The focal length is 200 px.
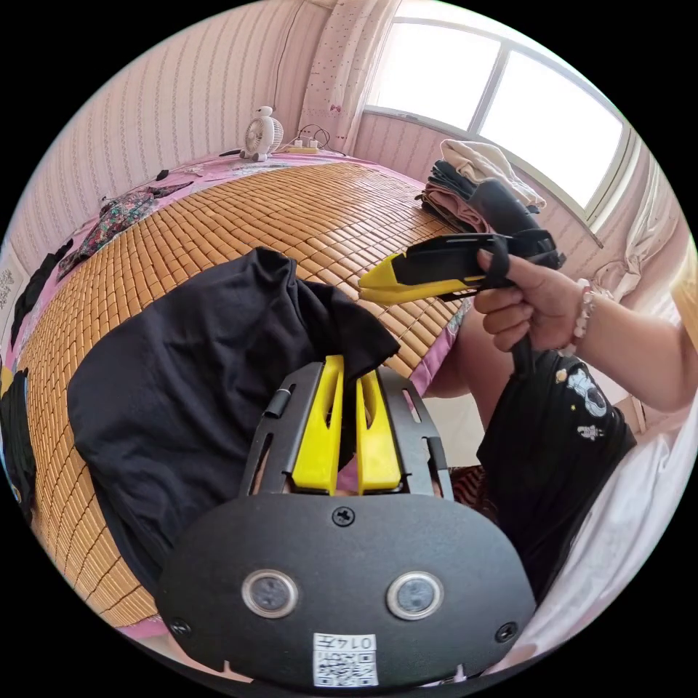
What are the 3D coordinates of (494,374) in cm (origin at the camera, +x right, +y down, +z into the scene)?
(22.3, 2.9, 27.3)

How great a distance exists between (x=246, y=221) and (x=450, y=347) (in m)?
0.53

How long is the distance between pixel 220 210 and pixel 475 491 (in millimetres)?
850

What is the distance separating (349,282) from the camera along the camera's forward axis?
1.036 ft

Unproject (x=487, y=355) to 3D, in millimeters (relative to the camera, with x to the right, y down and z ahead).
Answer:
(221, 1, 289)

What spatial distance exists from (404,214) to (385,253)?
274mm

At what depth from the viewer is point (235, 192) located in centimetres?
46.4

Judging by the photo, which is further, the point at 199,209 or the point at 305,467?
the point at 199,209

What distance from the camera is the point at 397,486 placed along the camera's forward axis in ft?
0.20

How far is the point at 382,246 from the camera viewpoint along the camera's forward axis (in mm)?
390

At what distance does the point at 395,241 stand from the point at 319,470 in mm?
473

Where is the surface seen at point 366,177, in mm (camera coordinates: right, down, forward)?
(64, -787, 697)

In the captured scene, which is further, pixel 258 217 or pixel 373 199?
pixel 373 199

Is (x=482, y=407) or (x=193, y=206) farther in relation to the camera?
(x=193, y=206)

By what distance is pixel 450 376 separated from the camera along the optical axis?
39.6 centimetres

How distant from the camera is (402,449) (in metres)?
0.07

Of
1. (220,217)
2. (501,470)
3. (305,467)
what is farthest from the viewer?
(220,217)

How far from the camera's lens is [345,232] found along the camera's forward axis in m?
0.40

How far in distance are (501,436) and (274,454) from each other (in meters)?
0.30

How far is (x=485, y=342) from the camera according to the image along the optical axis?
0.30m

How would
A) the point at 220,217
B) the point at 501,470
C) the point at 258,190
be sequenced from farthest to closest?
1. the point at 258,190
2. the point at 220,217
3. the point at 501,470

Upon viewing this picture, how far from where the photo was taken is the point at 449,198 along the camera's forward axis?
0.48 m

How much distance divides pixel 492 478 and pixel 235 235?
25.79 inches
